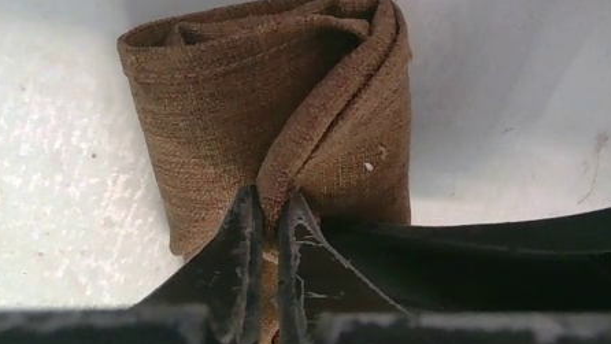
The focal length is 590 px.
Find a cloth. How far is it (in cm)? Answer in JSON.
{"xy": [269, 80], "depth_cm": 15.2}
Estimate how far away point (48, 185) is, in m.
0.170
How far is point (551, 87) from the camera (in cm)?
23.8
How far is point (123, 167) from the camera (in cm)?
17.7
